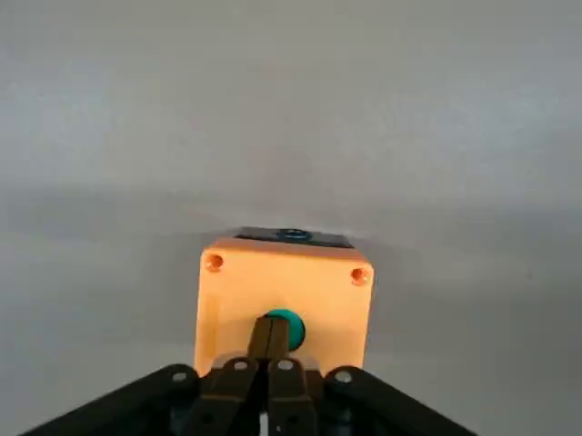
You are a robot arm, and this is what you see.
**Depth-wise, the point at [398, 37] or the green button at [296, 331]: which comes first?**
The green button at [296, 331], by the look of it.

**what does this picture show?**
a black gripper is reaching over an orange box with a teal-green round button on it, set on a plain grey surface.

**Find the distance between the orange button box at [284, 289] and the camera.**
0.151 m from the camera.

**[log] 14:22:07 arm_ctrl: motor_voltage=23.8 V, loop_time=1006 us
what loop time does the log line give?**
1006 us

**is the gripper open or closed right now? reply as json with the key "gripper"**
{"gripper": "closed"}

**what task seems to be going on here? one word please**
pressing

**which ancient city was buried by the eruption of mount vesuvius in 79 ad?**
pompeii was buried by the eruption, along with nearby herculaneum.

